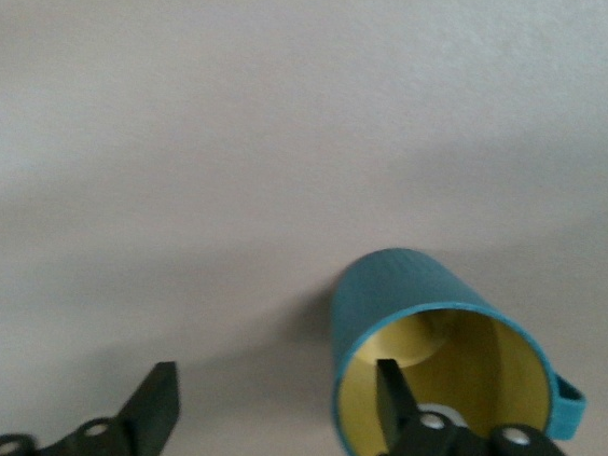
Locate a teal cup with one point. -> column 412, row 304
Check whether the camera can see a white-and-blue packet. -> No
